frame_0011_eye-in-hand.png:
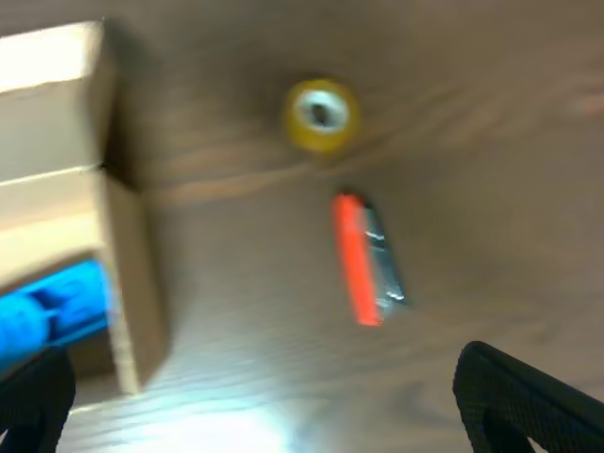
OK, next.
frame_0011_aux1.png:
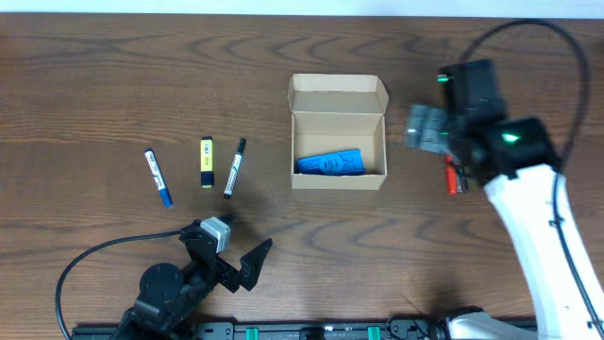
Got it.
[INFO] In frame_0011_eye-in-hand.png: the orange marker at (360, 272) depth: 32.6 centimetres
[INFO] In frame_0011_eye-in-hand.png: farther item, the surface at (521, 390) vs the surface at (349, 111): the surface at (349, 111)
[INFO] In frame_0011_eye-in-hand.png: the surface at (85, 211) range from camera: 31.3 centimetres
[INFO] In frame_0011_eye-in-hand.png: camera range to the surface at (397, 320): 34.6 centimetres
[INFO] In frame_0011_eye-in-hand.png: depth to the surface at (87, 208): 30.5 centimetres
